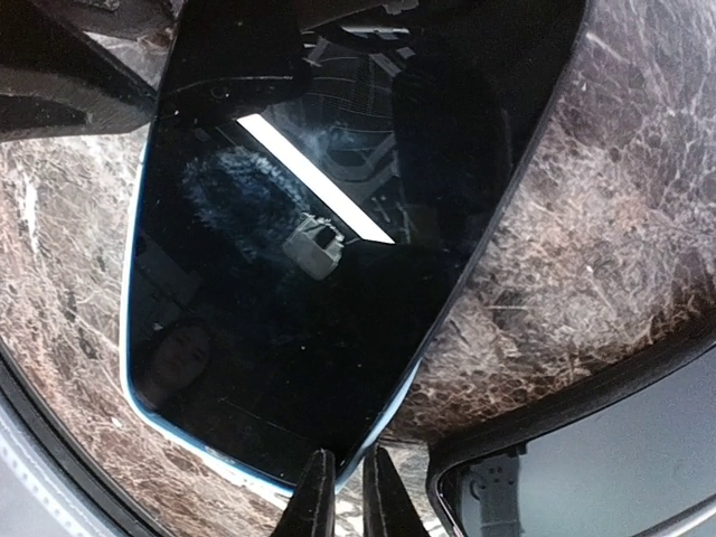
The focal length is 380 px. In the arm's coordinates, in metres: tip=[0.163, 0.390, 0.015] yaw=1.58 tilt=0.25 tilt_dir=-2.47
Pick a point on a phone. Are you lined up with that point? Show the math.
Phone: at (309, 226)
Spot straight below the gripper: (349, 464)
Error right in the picture ≈ -0.006 m
Error up in the picture ≈ 0.063 m
Picture right, in the arm's axes = (cos(yaw), sin(yaw)) = (cos(1.58), sin(1.58)) = (-0.009, 1.000)
Picture up, in the arm's axes = (-sin(yaw), cos(yaw)) = (-1.000, -0.009)
Move = error right · picture right + error up · picture up = -0.006 · (-0.009, 1.000) + 0.063 · (-1.000, -0.009) = (-0.063, -0.007) m
Target = tip + move = (0.163, 0.390) + (-0.063, -0.007) = (0.100, 0.383) m
Distance to move = √((-0.063)² + (-0.007)²) = 0.063 m
Lined up (within 0.02 m)? 0.063 ≥ 0.02, so no
